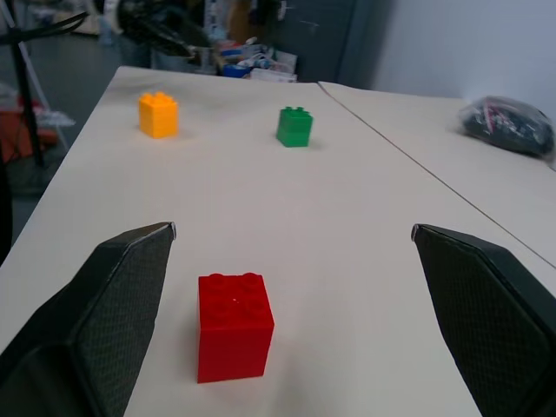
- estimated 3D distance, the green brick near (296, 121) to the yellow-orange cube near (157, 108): 6 inches
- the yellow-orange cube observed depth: 14 inches
